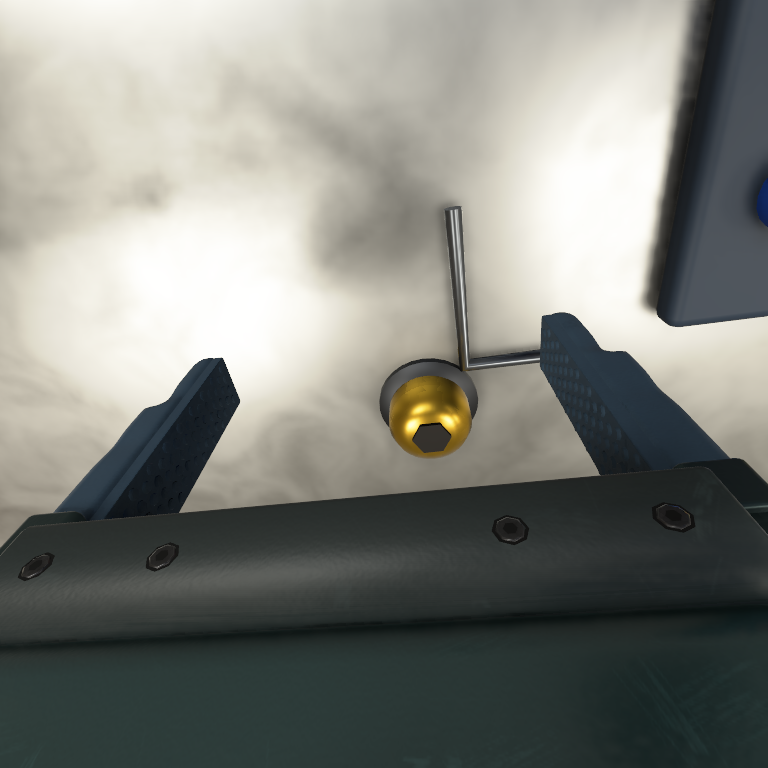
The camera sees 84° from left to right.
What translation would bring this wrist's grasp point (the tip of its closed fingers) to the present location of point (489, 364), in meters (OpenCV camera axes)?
(0.057, -0.002, 0.071)

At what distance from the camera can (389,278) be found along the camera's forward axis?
208mm

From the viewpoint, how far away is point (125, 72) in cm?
16.7

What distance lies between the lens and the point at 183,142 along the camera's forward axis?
18.0 centimetres

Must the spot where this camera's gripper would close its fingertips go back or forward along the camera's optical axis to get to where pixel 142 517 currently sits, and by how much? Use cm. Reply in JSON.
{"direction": "back", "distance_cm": 8.1}

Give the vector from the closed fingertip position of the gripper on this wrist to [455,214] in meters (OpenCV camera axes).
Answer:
(0.032, -0.065, 0.032)

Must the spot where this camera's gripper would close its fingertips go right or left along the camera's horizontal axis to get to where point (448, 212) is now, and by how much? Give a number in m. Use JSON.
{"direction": "right", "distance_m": 0.029}

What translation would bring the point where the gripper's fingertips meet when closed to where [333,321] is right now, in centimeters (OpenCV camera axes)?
(-2.5, -2.4, 6.9)

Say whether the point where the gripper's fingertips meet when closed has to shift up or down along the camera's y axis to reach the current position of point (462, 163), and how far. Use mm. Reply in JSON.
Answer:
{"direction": "up", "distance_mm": 85}

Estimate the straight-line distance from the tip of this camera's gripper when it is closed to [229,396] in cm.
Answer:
5.6

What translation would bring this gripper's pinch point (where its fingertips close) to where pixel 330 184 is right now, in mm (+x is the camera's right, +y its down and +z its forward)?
(-22, -79, 34)

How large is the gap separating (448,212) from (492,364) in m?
0.08

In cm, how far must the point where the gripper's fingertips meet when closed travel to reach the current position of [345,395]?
9.7

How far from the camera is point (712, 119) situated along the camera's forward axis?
157 mm

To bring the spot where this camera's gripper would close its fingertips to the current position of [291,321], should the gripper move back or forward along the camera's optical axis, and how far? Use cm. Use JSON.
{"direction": "forward", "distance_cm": 7.0}

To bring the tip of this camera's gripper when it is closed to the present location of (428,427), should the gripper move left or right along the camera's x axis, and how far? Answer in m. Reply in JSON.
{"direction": "right", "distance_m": 0.024}

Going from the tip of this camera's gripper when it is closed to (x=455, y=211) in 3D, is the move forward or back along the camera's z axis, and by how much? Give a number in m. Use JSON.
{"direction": "forward", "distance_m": 0.031}

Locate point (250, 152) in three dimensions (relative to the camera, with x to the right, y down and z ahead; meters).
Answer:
(-0.057, -0.098, 0.181)
